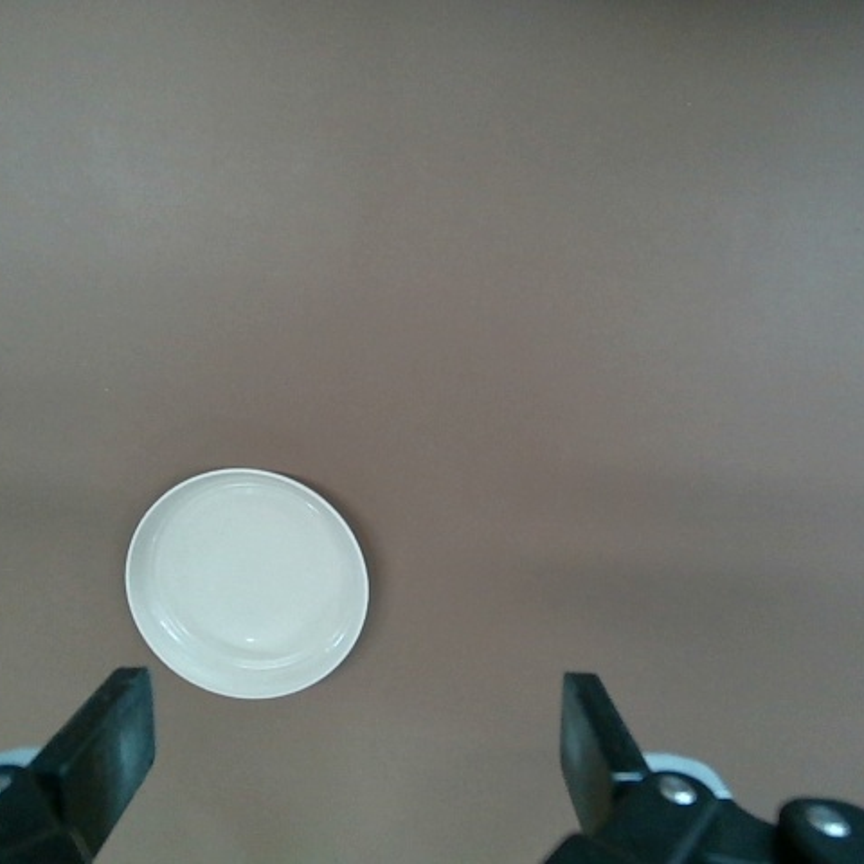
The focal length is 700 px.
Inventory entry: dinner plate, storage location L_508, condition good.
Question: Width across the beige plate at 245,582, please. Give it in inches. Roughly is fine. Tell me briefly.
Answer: Probably around 8 inches.

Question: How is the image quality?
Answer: Slightly soft and grainy, with dim lighting.

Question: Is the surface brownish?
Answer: Yes, it's brownish.

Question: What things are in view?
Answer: A white plate, a brownish surface and two dark gripper fingers.

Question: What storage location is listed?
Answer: L_508

